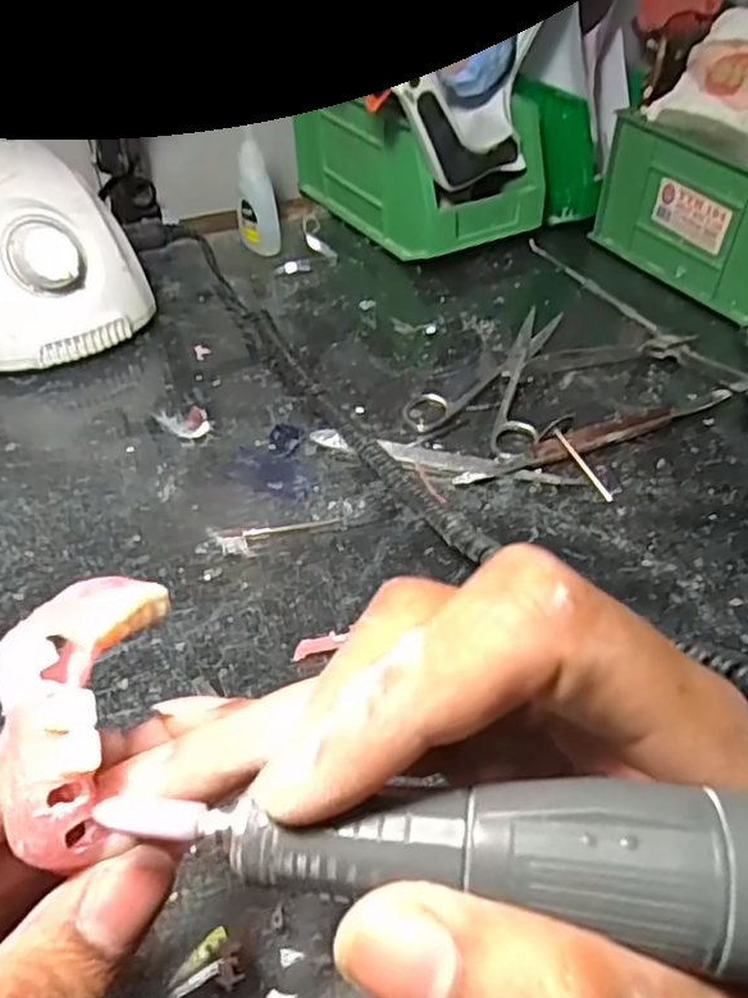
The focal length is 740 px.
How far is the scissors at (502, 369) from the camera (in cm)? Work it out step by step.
Opposite edges: (413, 431), (562, 316)
Actual size across the view ≈ 10.5 cm
Size in the image = sqrt((562 - 413)^2 + (431 - 316)^2) = 188 px
Distance = focal length * actual size / size in the image = 740 * 10.5 / 188 = 41.3 cm
